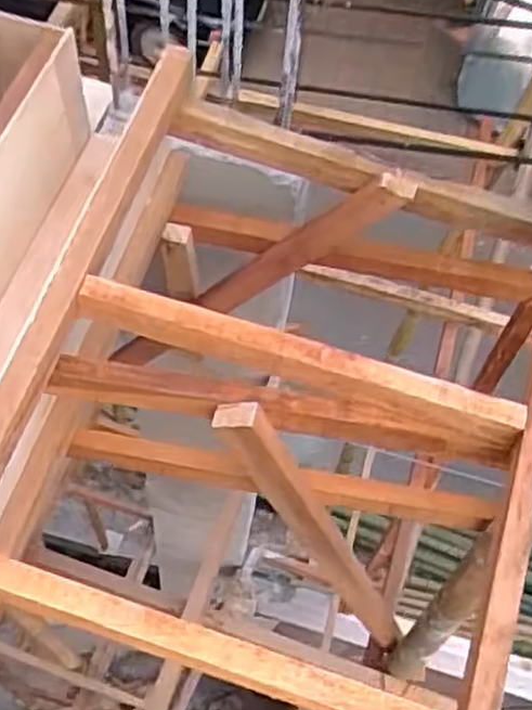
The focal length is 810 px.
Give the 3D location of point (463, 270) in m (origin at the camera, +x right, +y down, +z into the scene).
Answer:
(0.361, -0.152, 1.524)

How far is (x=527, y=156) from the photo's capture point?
7.898 ft

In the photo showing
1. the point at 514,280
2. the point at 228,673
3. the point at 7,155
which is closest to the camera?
the point at 228,673

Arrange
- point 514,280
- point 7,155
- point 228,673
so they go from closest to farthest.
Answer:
point 228,673 → point 7,155 → point 514,280

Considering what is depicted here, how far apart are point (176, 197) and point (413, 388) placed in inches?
28.81

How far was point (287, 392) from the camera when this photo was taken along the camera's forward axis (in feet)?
3.693

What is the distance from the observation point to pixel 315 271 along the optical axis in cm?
253.0

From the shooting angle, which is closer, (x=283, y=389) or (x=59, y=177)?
(x=283, y=389)

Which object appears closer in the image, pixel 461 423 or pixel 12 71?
pixel 461 423

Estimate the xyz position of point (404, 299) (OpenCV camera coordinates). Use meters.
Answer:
(0.431, -0.168, 2.577)

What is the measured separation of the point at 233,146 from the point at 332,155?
0.173 meters

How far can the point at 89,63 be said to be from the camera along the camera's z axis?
66.37 inches

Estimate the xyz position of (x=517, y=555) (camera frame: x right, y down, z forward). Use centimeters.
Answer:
(31.7, 25.3, 101.2)

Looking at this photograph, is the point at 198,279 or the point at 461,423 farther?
the point at 198,279

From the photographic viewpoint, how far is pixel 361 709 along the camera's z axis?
2.884 feet

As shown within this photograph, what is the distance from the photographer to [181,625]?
0.900 metres

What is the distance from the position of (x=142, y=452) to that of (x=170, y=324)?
0.321m

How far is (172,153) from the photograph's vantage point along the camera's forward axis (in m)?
1.528

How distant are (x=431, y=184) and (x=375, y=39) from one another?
526 millimetres

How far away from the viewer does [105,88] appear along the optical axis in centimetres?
163.4

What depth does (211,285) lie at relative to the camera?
64.89 inches

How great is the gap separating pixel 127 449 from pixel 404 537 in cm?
113.3

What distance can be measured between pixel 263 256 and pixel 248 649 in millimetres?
864
